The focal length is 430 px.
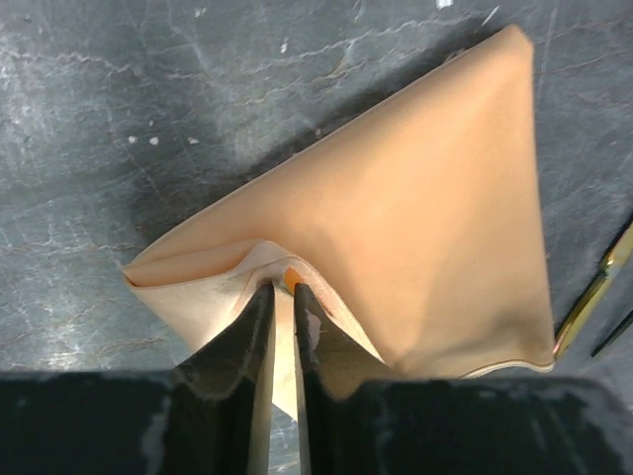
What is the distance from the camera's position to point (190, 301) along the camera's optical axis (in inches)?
6.56

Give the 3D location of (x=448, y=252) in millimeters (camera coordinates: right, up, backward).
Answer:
(71, -8, -236)

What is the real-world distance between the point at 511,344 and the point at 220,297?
0.23 m

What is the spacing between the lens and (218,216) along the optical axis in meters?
0.17

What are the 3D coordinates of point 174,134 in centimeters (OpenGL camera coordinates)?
(-5.0, 3.7, -14.9)

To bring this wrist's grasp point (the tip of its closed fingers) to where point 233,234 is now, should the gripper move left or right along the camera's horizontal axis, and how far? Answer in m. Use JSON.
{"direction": "left", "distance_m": 0.022}

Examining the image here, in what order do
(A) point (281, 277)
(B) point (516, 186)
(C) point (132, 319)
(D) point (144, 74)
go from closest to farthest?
1. (D) point (144, 74)
2. (A) point (281, 277)
3. (C) point (132, 319)
4. (B) point (516, 186)

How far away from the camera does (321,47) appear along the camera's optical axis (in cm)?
15.1

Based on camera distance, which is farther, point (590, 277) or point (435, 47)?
point (590, 277)

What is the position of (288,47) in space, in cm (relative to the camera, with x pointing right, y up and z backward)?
(-1.0, 6.6, -14.7)

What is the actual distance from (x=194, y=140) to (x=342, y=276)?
100 mm

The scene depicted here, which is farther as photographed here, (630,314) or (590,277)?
(630,314)

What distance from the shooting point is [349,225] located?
19.7 cm

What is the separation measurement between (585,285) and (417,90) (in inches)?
9.05

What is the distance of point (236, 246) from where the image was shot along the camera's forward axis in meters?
0.17

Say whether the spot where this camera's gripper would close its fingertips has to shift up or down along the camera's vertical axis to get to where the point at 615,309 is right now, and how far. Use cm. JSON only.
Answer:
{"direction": "down", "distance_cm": 3.9}

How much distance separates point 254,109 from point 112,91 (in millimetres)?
48

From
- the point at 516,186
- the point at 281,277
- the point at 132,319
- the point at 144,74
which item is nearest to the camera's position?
the point at 144,74

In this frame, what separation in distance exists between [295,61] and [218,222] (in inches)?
2.64

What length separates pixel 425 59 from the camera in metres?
0.17

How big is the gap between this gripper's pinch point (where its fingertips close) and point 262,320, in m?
0.04

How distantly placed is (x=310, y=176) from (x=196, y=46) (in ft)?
0.21

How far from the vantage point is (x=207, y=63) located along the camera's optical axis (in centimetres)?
14.0

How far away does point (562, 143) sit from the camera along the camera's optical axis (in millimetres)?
225

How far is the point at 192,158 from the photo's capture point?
156 millimetres

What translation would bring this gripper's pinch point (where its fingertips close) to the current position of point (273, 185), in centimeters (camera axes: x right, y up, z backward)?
(-0.6, 4.0, -2.4)

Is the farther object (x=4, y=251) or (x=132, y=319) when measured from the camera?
(x=132, y=319)
